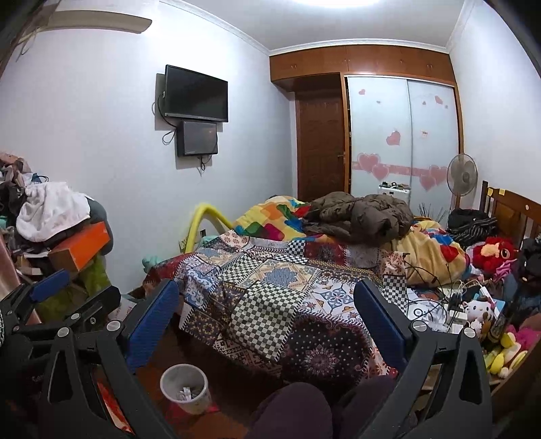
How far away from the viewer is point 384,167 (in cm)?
211.1

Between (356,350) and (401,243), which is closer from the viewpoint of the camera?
(356,350)

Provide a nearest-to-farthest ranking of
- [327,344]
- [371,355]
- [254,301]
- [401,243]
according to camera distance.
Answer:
[371,355] < [327,344] < [254,301] < [401,243]

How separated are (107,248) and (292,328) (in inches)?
43.24

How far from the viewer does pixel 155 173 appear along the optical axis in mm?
1326

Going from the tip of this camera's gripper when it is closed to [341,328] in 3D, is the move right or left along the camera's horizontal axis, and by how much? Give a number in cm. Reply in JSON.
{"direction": "right", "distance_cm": 21.5}

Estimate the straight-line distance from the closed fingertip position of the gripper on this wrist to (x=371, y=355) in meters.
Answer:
0.512

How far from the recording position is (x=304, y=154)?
3187mm

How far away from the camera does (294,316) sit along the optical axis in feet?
1.897

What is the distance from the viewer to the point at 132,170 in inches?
45.70

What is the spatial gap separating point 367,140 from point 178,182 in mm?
2102

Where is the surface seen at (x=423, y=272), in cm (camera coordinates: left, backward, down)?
(-69.9, -70.0, 21.7)

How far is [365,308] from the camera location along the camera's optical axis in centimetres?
11.0

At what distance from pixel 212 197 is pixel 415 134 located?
93.79 inches

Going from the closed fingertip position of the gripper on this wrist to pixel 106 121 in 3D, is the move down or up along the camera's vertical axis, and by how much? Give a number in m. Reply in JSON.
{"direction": "up", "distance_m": 0.674}

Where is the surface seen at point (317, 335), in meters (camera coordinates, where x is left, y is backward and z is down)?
(-0.152, -0.523, 0.321)

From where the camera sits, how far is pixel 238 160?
213.4cm

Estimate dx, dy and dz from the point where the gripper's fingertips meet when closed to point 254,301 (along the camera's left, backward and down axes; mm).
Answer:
(32, -520, 221)

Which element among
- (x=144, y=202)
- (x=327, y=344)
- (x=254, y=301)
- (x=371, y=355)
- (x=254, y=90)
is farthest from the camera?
(x=254, y=90)

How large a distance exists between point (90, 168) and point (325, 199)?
4.715 feet

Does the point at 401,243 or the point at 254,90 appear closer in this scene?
the point at 401,243

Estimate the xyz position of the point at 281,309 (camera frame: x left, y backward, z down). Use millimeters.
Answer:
(-53, -606, 266)

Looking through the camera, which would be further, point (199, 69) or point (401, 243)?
point (199, 69)

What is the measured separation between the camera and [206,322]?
65.7 cm

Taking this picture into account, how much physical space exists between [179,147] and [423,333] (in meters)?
1.684

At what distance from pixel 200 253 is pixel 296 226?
1.927 ft

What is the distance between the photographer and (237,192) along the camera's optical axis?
7.215ft
